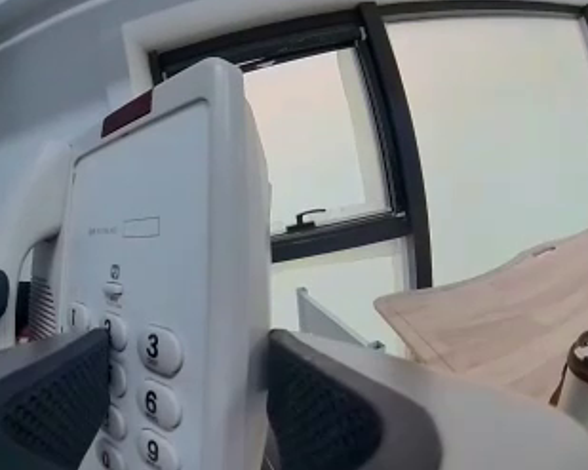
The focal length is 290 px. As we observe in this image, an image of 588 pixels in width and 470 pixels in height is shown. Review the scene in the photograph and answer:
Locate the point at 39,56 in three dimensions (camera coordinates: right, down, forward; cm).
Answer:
(-87.2, -64.6, 63.0)

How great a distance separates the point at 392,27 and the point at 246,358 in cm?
148.5

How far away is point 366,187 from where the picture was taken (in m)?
1.255

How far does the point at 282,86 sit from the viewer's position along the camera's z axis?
1.105 m

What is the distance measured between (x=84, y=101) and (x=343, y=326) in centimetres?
100.3

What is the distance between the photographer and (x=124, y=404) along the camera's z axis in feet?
0.290

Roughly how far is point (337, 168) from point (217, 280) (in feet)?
3.929

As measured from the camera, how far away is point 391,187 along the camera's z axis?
3.988 ft

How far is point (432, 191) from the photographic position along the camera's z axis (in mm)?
1258

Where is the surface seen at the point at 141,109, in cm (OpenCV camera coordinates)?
(-5.3, -4.6, 8.7)

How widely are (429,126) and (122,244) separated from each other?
1382mm

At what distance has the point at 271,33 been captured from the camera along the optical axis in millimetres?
1012

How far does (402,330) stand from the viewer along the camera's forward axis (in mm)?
793

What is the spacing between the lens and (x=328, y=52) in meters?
1.080

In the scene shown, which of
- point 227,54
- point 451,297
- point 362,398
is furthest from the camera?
point 227,54

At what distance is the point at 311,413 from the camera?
0.079 meters

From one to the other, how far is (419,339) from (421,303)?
19.2cm

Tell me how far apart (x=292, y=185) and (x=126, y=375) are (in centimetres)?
114.9

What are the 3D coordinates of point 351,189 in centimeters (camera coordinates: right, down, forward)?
(24.3, -18.7, 124.9)

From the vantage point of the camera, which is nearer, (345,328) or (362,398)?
(362,398)

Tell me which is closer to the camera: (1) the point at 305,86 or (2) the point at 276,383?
(2) the point at 276,383

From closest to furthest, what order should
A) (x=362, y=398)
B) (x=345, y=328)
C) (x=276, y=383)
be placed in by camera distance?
(x=362, y=398)
(x=276, y=383)
(x=345, y=328)

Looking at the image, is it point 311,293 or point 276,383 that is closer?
point 276,383
